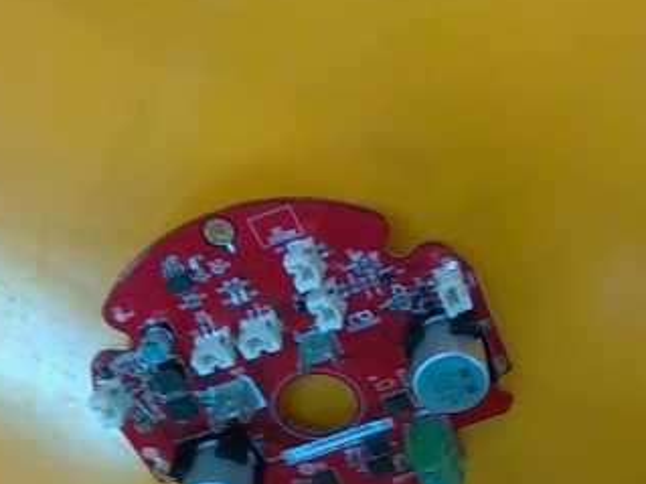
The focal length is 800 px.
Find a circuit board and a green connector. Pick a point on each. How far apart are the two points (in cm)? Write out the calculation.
Circuit board: at (209, 327), depth ≈ 17.6 cm
Green connector: at (436, 452), depth ≈ 18.3 cm
Offset across the image ≈ 5.9 cm
Depth offset = 18.3 − 17.6 = 0.7 cm
Straight-line distance = √(offset across the image² + depth offset²) = √(5.9² + 0.7²) = 5.9 cm
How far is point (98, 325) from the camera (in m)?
0.187
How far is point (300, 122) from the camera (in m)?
0.173
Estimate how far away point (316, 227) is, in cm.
17.0
